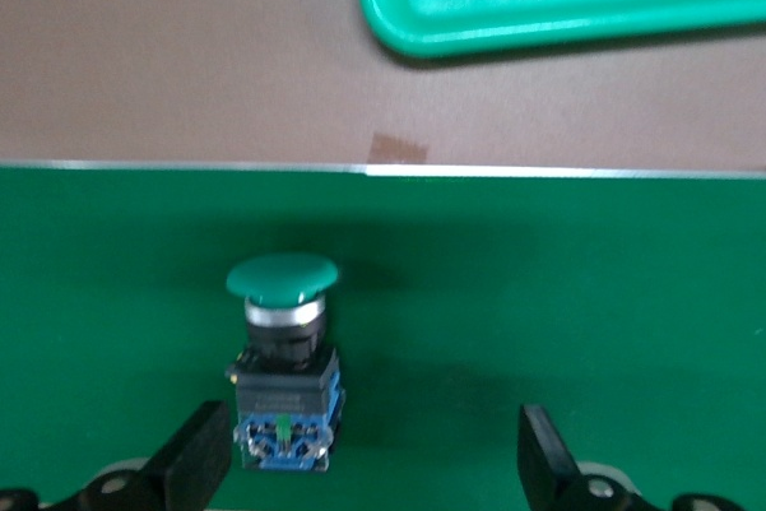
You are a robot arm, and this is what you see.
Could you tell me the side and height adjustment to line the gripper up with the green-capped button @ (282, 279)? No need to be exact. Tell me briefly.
Just 3 centimeters to the left and 4 centimeters up.
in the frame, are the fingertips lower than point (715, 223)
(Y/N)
Y.
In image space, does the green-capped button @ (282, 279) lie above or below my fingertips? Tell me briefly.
In the shot, the green-capped button @ (282, 279) is above the fingertips.
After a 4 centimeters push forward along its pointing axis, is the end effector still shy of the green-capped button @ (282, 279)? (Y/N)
N
